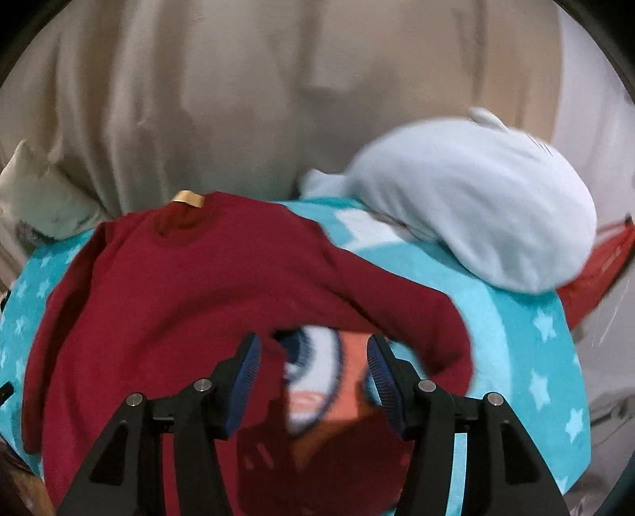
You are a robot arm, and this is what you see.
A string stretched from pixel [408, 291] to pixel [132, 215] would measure 0.438 meters.
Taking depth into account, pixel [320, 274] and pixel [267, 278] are 0.057 meters apart.
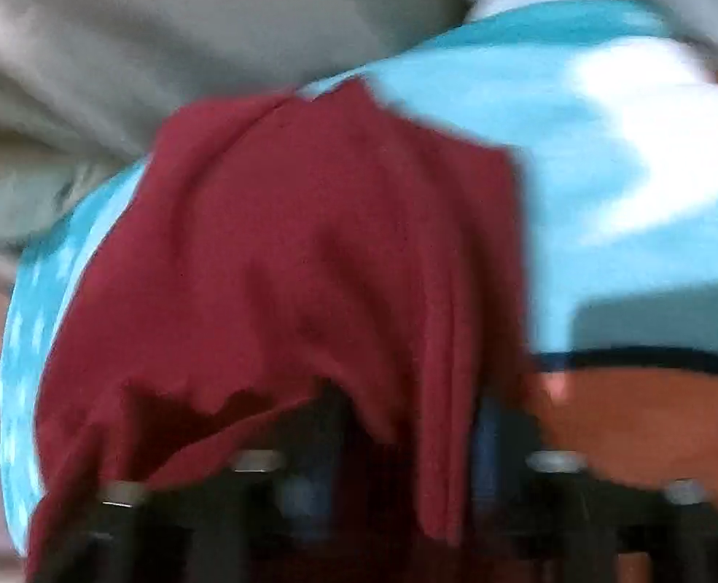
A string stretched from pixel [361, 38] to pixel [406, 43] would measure 0.030 meters.
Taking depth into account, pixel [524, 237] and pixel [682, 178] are 0.059 meters apart.
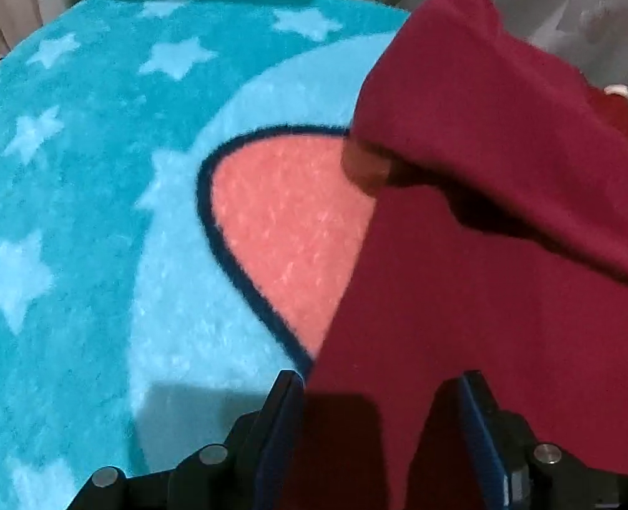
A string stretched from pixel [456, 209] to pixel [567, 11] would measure 0.280 meters.
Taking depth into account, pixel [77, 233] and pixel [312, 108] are 0.146 meters apart.
